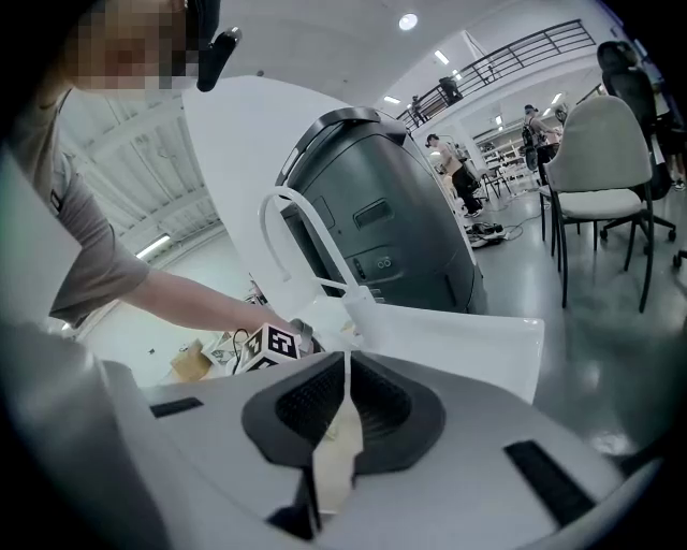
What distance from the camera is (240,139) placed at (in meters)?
0.56

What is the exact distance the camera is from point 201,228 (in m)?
2.78

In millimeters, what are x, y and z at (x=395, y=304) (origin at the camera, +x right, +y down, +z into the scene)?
(178, 115, 572)

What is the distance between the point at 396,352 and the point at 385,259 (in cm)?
32.0

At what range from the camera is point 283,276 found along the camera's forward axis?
0.38m

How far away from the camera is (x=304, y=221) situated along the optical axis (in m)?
0.73

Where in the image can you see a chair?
(601,162)

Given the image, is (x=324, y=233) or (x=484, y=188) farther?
(x=484, y=188)

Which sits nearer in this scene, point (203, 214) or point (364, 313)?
point (364, 313)

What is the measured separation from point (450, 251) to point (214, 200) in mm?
913

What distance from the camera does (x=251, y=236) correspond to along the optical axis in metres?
0.60

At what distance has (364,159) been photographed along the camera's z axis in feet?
1.33

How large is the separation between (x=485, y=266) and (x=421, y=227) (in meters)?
1.13

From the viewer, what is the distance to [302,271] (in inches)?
27.98

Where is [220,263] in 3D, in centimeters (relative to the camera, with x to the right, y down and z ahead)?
(-277.9, -20.7, 305.3)

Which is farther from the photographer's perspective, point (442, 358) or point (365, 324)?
point (365, 324)

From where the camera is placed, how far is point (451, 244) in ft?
1.60

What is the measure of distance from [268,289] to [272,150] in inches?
25.80
